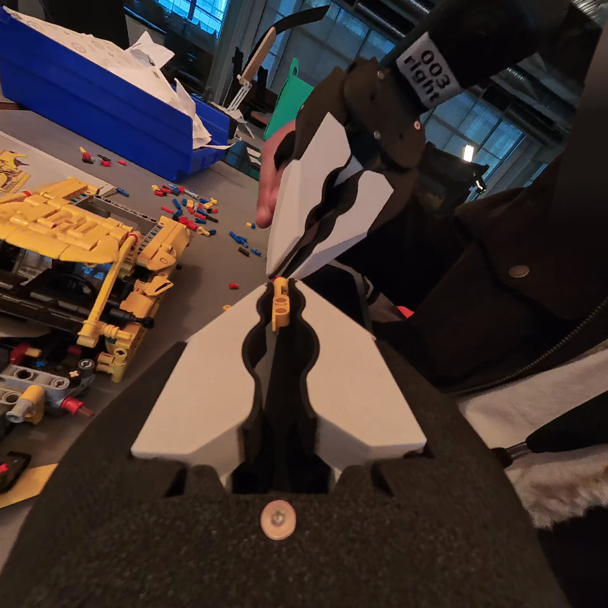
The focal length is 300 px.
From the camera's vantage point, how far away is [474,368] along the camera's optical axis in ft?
0.964

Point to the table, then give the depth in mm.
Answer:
(207, 264), 342 mm

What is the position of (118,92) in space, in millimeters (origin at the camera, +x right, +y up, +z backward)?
(-256, 290, -405)

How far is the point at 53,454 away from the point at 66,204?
0.497ft

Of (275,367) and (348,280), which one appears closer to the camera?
(275,367)

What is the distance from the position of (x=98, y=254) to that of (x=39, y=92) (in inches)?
17.73

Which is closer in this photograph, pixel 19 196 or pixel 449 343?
pixel 19 196

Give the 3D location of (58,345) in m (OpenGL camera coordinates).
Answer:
(-0.142, -0.024, -0.164)

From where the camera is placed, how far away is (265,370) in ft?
0.845

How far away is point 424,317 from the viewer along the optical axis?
0.338 meters

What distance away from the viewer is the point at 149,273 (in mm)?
234

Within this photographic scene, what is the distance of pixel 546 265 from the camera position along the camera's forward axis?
0.874 feet

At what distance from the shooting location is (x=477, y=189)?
11.186ft

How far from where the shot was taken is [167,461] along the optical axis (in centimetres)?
6.0

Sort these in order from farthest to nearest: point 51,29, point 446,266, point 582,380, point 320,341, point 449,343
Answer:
point 51,29
point 446,266
point 449,343
point 582,380
point 320,341

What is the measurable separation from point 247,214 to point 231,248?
14.8 cm

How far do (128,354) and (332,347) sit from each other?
0.473ft

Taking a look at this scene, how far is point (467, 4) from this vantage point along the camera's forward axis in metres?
0.150
